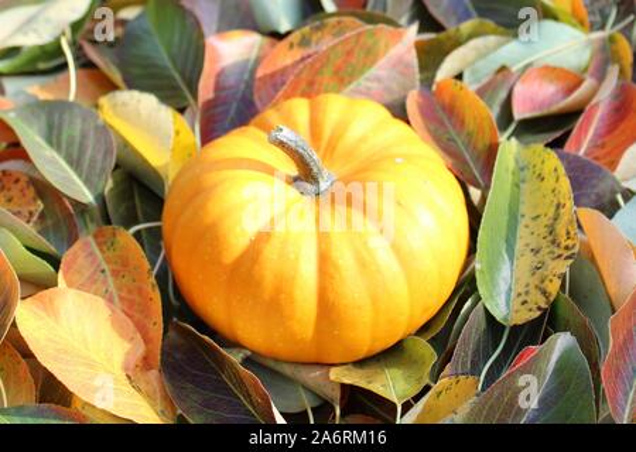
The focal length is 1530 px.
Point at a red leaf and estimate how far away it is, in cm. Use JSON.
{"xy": [229, 81], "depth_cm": 55.7}
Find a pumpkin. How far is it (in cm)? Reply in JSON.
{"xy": [315, 230], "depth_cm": 46.4}
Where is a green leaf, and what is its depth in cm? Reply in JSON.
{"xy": [525, 233], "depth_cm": 47.4}
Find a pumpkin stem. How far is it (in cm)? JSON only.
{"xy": [303, 161], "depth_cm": 47.2}
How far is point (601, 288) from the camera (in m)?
0.48
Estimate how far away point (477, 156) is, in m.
0.52
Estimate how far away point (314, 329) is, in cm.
46.6
